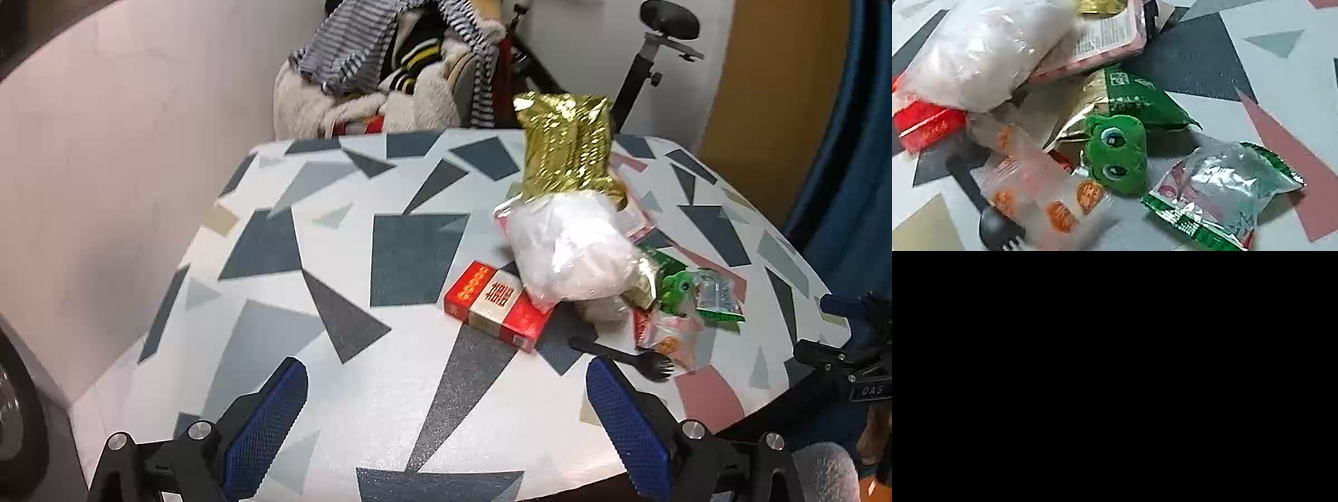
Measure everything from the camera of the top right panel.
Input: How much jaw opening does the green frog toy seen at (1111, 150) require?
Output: 4.0 cm
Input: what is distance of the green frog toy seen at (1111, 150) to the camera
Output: 24.2 cm
